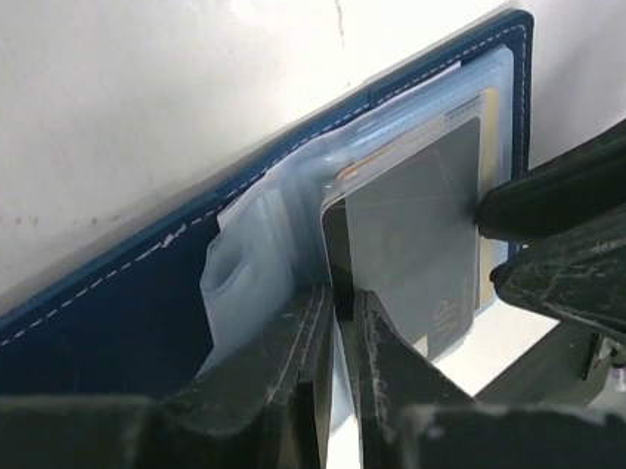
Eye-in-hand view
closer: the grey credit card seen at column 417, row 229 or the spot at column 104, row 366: the spot at column 104, row 366
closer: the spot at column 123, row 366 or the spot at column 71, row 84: the spot at column 71, row 84
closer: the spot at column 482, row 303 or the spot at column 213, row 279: the spot at column 213, row 279
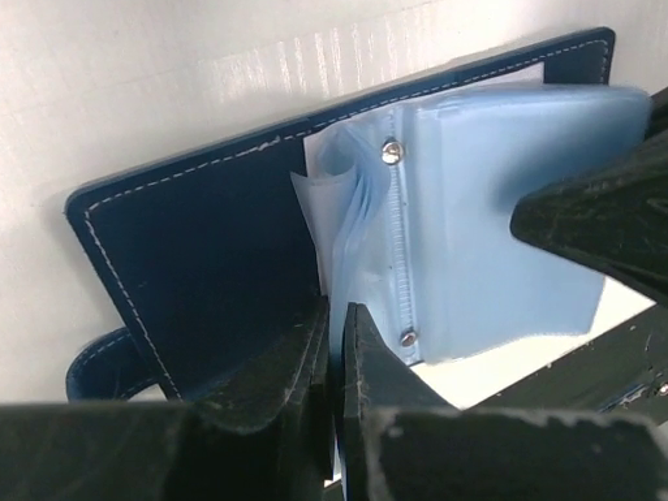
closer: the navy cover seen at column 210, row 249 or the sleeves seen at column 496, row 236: the navy cover
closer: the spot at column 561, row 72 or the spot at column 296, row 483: the spot at column 296, row 483
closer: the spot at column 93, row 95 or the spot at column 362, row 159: the spot at column 93, row 95
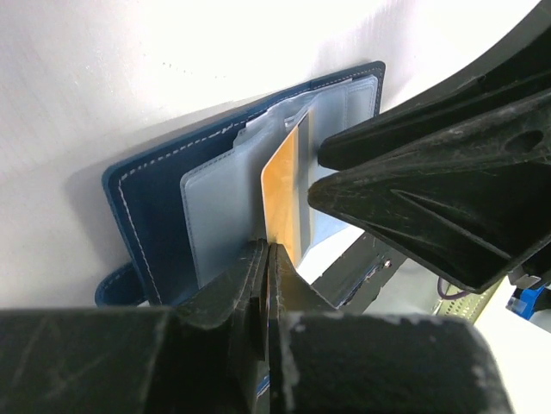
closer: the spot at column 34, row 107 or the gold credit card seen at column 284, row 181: the spot at column 34, row 107
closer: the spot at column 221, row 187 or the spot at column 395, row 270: the spot at column 221, row 187
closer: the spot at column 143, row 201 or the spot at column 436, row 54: the spot at column 143, row 201
